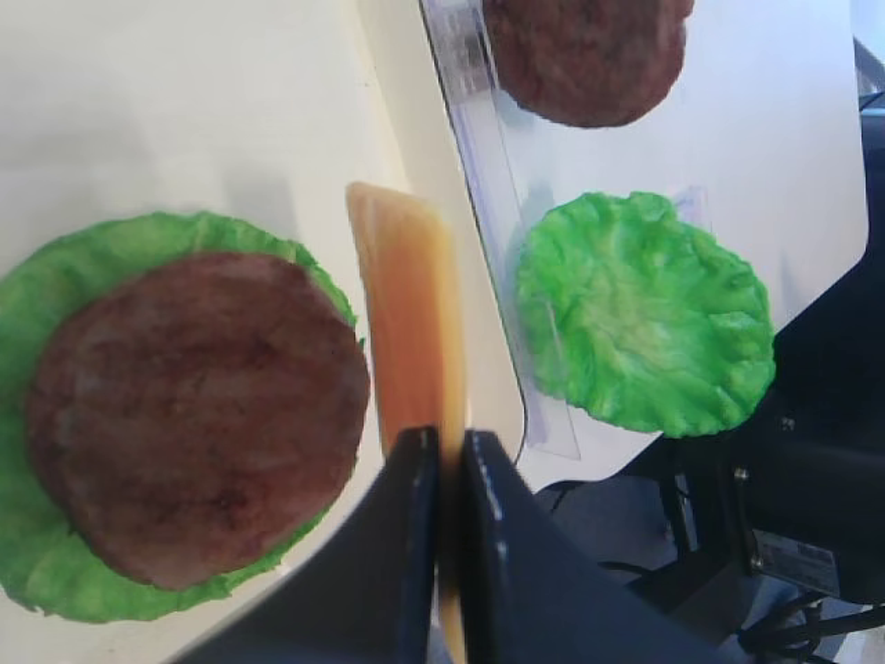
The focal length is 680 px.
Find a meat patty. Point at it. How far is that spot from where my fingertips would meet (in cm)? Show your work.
Where the fingertips would meet: pixel (449, 457), depth ≈ 12.1 cm
Meat patty: pixel (198, 400), depth ≈ 18.1 cm
Ahead = object depth - fingertip depth = 18.1 - 12.1 = 6.0 cm
Right of the fingertips ≈ -6.6 cm
Down from the fingertips ≈ -0.2 cm
Straight-line distance = √(ahead² + right² + down²) = √(6.0² + (-6.6)² + (-0.2)²) = 8.9 cm
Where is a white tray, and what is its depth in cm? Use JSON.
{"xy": [235, 107], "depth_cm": 22.7}
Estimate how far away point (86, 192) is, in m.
0.201
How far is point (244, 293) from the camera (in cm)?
18.8
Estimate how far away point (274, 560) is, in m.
0.218
